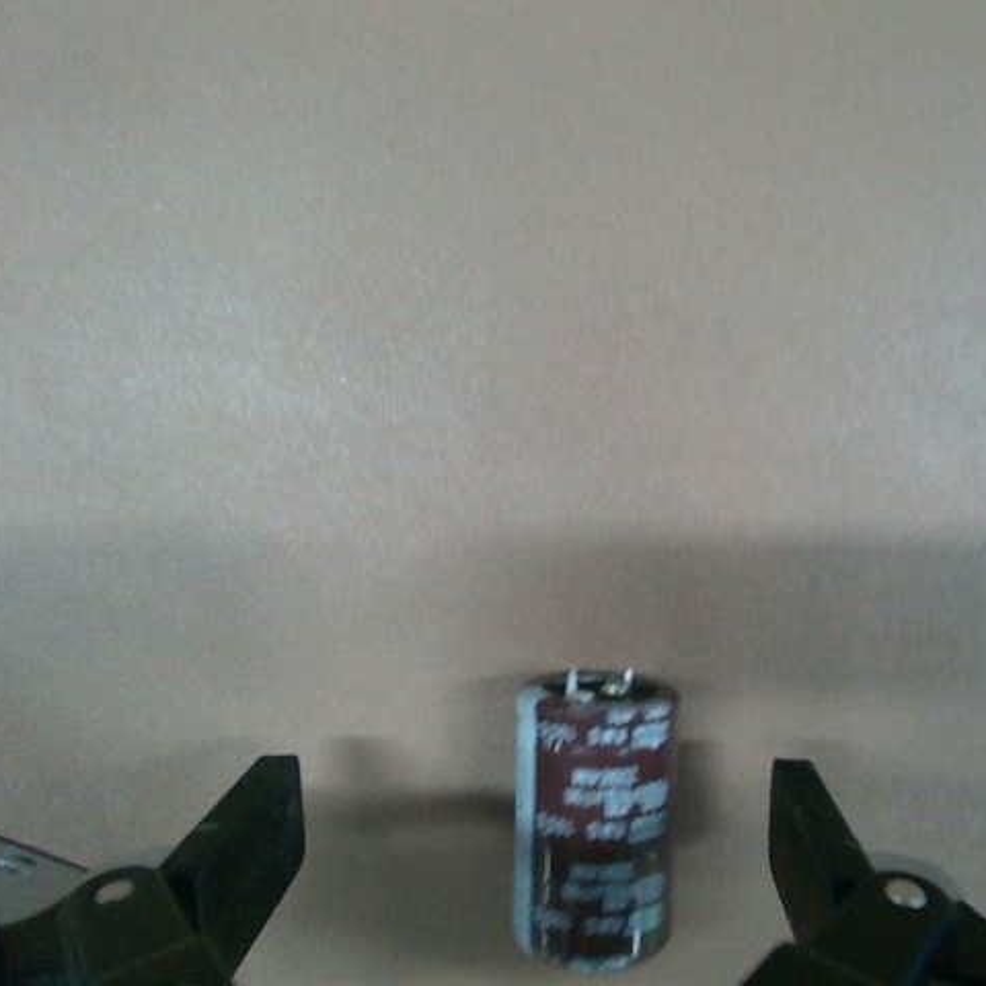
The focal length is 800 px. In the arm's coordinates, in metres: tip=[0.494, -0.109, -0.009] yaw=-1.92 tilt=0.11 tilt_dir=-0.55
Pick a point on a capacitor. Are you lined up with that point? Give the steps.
Capacitor: pixel (594, 738)
Spot straight below the gripper: (535, 802)
Error right in the image ≈ 0.012 m
Error up in the image ≈ 0.022 m
Image right, in the arm's axes = (cos(yaw), sin(yaw)) = (cos(-1.92), sin(-1.92)) = (-0.342, -0.940)
Image up, in the arm's axes = (-sin(yaw), cos(yaw)) = (0.940, -0.342)
Move = error right × image right + error up × image up = 0.012 × (-0.342, -0.940) + 0.022 × (0.940, -0.342) = (0.017, -0.019) m
New position = tip + move = (0.494, -0.109) + (0.017, -0.019) = (0.511, -0.128) m
Length of the move = √(0.017² + (-0.019)²) = 0.025 m
Lined up (within 0.02 m)? 0.025 ≥ 0.02, so no
